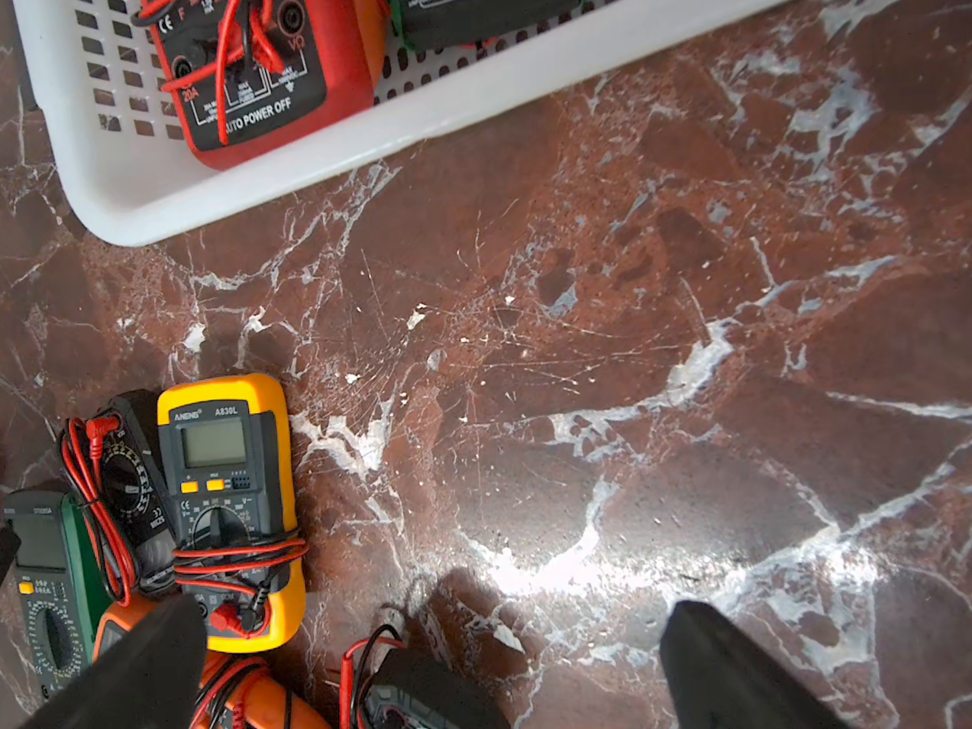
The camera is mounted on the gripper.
Estimate how far the white basket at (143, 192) sits to the left or right of the gripper tips. Use cm. Round it. About 12 centimetres to the left.
The orange-cased multimeter at (220, 418) sideways from the fingers: how far, in cm? Round it. Close to 12 centimetres to the left.
